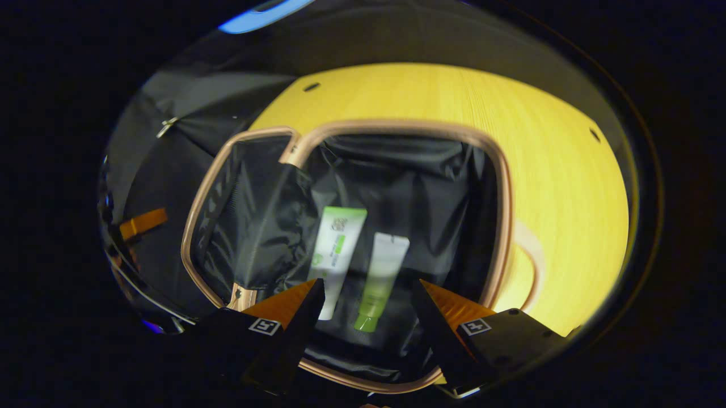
[request] Range to point <338, 310>?
(a) 0.097 m (b) 0.189 m
[reply] (b) 0.189 m
[request] Give me the range from the camera to point <283, 300>.
(a) 0.047 m (b) 0.099 m
[reply] (b) 0.099 m
[request] What's the camera depth reading for point <330, 276>?
(a) 0.194 m (b) 0.298 m (c) 0.126 m
[reply] (a) 0.194 m
[request] farther from camera: point <362, 114> or point <337, 308>?
(a) point <337, 308> (b) point <362, 114>
[reply] (b) point <362, 114>
[request] Between point <494, 134> and point <445, 241>, which is nearer the lens?
(a) point <494, 134> (b) point <445, 241>
[reply] (b) point <445, 241>
[request] So how far is point <283, 300> from point <362, 114>?
(a) 0.233 m (b) 0.348 m
[reply] (b) 0.348 m
